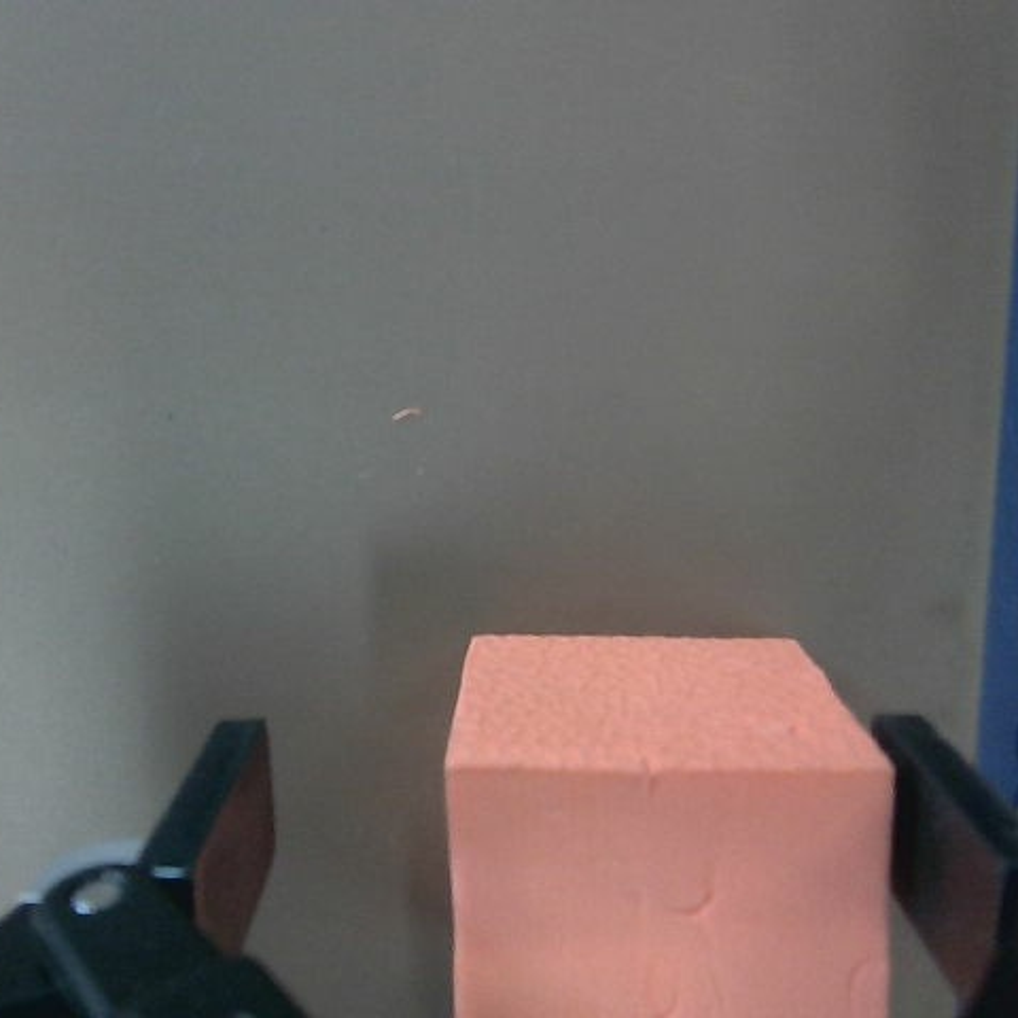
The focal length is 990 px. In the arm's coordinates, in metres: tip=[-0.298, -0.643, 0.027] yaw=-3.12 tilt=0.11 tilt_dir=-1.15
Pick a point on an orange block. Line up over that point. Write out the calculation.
Orange block: pixel (673, 804)
Where the gripper would land: (566, 746)
Error right in the image: about 0.014 m
Error up in the image: about 0.003 m
Image right, in the arm's axes = (cos(yaw), sin(yaw)) = (cos(-3.12), sin(-3.12)) = (-1.000, -0.022)
Image up, in the arm's axes = (-sin(yaw), cos(yaw)) = (0.022, -1.000)
Move = error right * image right + error up * image up = 0.014 * (-1.000, -0.022) + 0.003 * (0.022, -1.000) = (-0.014, -0.003) m
Goal = tip + move = (-0.298, -0.643) + (-0.014, -0.003) = (-0.312, -0.646) m
Distance to move = sqrt((-0.014)^2 + (-0.003)^2) = 0.014 m
Lined up already (within 0.02 m)? 0.014 < 0.02, so yes
